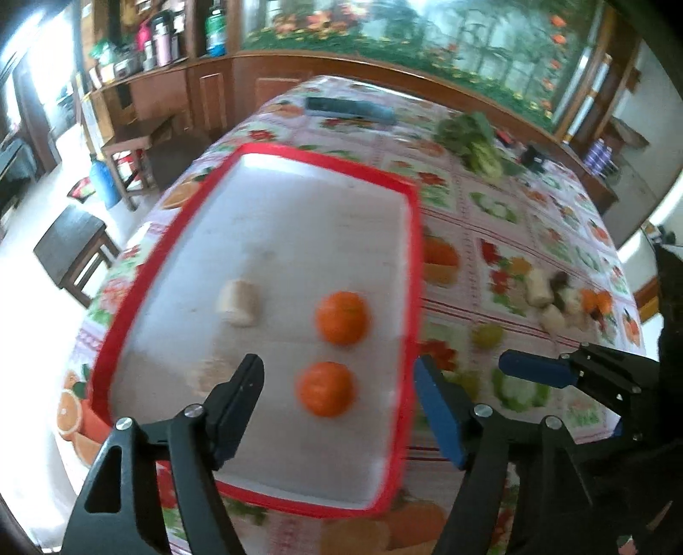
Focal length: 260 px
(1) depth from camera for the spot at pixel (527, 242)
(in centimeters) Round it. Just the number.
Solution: 29
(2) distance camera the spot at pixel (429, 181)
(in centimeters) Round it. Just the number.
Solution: 31
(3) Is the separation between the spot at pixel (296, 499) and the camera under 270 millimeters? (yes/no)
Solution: Yes
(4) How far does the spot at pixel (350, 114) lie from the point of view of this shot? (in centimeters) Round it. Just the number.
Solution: 37
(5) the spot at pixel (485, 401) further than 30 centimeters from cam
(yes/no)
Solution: No
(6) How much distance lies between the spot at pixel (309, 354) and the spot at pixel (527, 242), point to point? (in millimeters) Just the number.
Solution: 316
